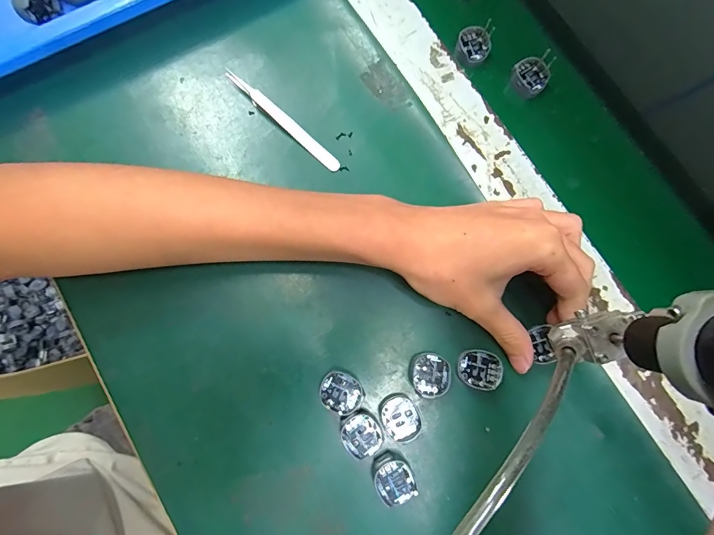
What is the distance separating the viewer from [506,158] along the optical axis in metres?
0.285

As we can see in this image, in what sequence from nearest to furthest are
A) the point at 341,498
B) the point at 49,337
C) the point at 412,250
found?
the point at 412,250 → the point at 341,498 → the point at 49,337

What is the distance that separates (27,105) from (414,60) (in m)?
0.302

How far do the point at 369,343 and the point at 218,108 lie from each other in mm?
210

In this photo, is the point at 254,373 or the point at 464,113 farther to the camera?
the point at 464,113

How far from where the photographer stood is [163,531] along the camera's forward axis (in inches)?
14.33

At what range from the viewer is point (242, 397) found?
9.71 inches

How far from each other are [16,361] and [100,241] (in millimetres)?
750

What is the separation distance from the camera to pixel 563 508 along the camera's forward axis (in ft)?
0.776

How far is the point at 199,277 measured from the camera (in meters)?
0.261

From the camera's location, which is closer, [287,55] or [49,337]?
[287,55]

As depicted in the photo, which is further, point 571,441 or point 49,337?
point 49,337

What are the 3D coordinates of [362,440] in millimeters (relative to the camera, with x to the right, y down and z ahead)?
(3, 111, 238)

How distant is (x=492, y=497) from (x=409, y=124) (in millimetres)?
242

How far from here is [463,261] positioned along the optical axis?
8.40 inches

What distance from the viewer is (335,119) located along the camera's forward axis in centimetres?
28.4

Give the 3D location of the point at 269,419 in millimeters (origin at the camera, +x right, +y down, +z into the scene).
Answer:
(-58, 101, 246)

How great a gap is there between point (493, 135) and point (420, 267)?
14.3cm

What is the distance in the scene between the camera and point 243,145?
0.280 meters

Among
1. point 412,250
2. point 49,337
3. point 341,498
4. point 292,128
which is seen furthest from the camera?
point 49,337

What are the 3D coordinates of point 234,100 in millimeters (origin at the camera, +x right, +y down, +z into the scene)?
(-95, -128, 286)

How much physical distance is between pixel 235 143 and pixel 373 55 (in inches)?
5.00

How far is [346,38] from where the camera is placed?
29.5 cm
